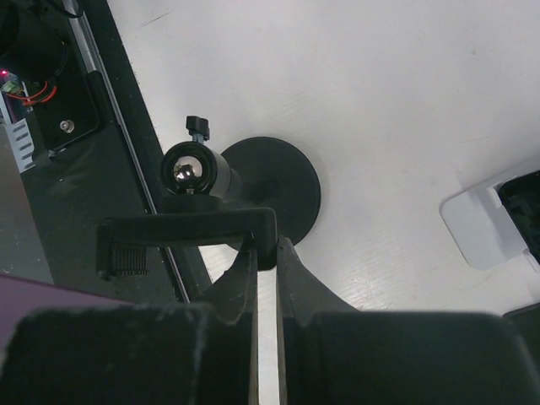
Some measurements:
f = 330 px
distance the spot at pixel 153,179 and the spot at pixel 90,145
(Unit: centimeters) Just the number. 7.9
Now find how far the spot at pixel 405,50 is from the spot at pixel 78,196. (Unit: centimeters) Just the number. 35.9
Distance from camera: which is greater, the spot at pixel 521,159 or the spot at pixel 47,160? spot at pixel 47,160
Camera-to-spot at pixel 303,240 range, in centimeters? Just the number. 31.0
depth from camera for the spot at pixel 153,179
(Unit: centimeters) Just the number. 34.4
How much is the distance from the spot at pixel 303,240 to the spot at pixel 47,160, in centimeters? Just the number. 29.0
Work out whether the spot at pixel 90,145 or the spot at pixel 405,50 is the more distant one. spot at pixel 90,145
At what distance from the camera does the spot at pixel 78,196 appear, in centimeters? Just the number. 34.9
